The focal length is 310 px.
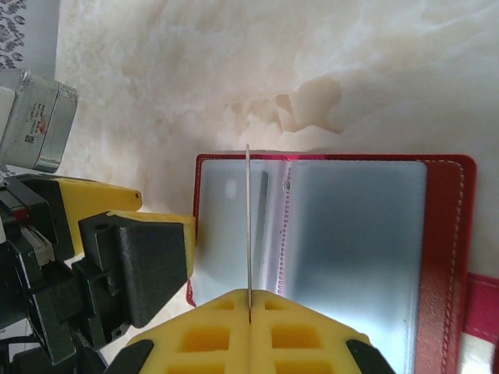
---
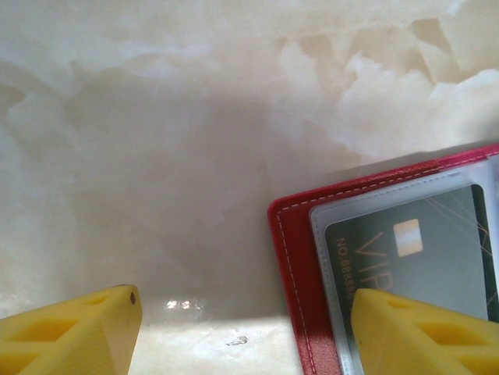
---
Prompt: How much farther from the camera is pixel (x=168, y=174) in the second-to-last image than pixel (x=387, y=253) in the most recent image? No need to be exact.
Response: 6 inches

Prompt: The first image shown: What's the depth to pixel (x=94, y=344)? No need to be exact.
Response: approx. 6 inches

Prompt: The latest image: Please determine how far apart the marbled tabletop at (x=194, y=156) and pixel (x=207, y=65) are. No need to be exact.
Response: approx. 1 inch

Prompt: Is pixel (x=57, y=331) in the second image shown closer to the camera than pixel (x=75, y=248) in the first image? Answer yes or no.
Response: yes

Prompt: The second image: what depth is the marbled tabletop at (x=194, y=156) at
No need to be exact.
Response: approx. 4 inches

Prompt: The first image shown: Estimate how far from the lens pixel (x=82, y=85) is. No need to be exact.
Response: approx. 16 inches

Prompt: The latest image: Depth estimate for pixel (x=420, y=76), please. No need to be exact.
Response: approx. 4 inches

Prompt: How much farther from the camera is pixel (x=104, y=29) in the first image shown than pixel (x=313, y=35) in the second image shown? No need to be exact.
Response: 10 inches

